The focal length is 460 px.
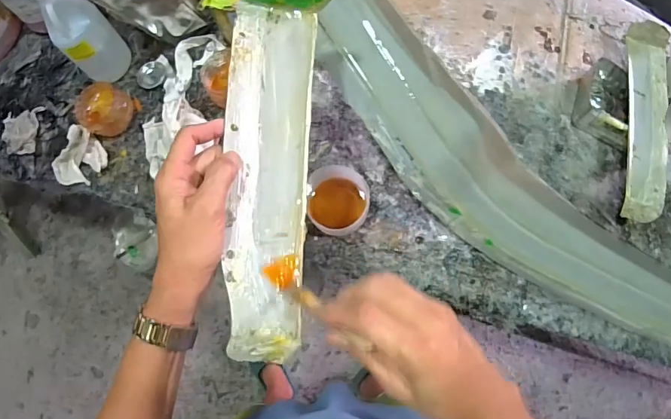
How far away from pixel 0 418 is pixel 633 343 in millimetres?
2106

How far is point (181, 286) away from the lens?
1.038ft

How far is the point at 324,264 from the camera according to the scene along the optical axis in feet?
2.151

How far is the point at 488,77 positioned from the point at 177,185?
0.559 metres

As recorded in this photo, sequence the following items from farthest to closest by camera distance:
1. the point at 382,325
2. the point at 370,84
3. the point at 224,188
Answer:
1. the point at 370,84
2. the point at 224,188
3. the point at 382,325

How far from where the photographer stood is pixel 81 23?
569 millimetres

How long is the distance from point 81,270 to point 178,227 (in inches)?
57.87

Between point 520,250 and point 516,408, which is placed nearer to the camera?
point 516,408

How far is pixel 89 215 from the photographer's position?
5.105 feet

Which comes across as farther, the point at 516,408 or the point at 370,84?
the point at 370,84

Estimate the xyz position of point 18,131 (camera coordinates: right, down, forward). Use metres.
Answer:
(-0.539, -0.152, 0.650)

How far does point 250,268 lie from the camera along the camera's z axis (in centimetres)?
34.6

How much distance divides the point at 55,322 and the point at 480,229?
1537mm

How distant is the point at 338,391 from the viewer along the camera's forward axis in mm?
592

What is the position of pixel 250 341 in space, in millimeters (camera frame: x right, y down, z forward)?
(-65, 100, 338)

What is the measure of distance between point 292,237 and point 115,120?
0.456m

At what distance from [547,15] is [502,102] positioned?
0.217 m

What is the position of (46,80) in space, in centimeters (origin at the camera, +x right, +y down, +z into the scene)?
(-52.3, -25.2, 70.2)

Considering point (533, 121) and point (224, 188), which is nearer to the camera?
point (224, 188)

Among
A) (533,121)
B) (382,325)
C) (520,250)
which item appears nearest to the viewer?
(382,325)

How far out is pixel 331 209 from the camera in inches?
25.67

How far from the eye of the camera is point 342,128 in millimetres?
687

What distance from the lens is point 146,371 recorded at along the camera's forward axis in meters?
0.304
